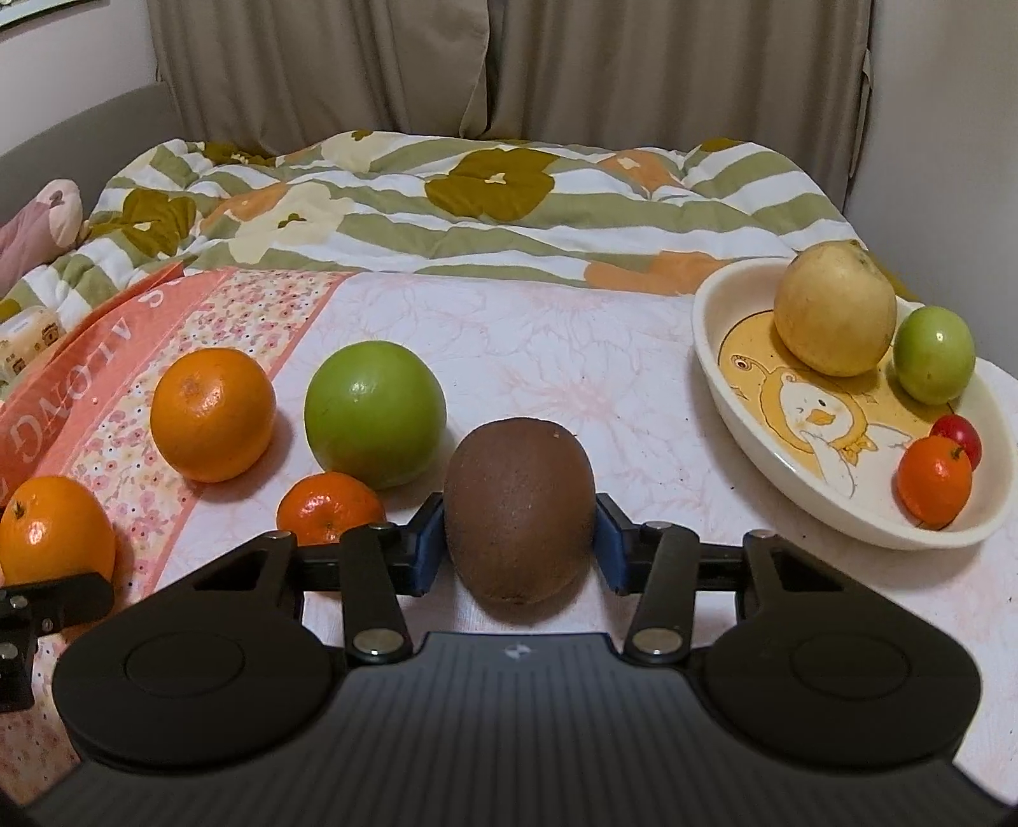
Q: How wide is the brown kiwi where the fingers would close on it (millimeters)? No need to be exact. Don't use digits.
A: Forty millimetres
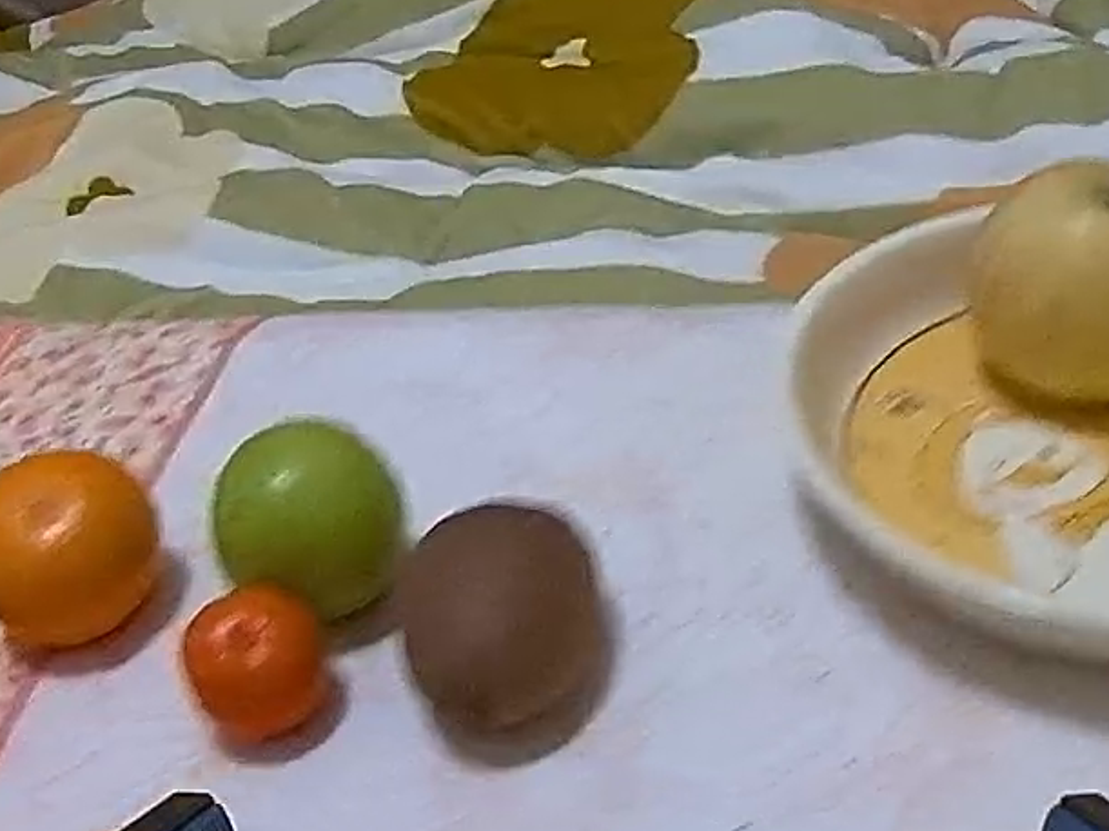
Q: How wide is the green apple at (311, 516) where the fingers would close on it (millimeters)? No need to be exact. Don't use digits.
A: Fifty-one millimetres
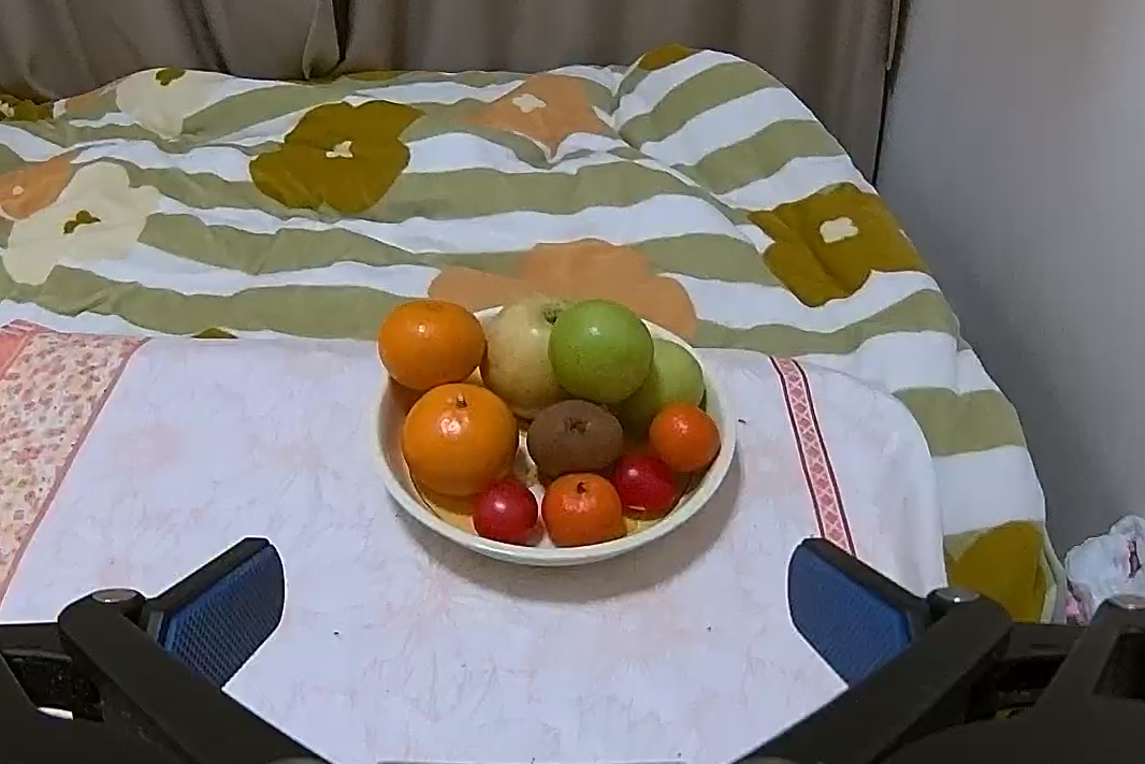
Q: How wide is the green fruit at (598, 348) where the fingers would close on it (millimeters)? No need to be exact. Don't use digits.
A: Fifty-three millimetres
